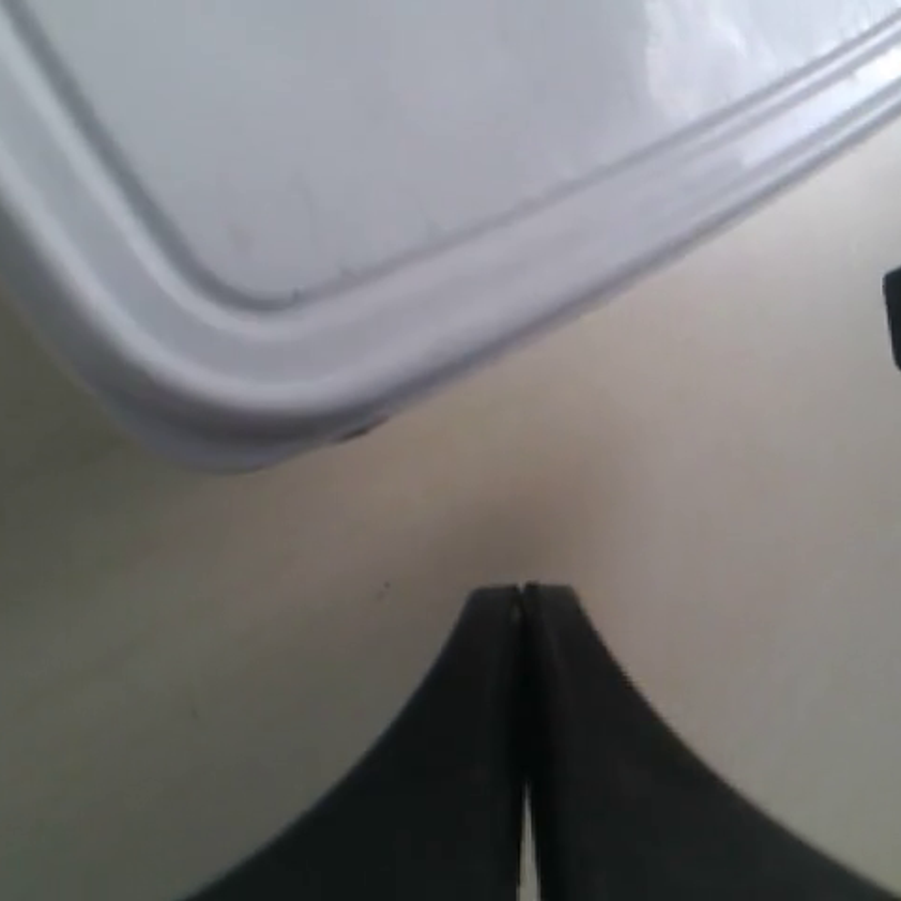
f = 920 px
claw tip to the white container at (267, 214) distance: 0.06 meters
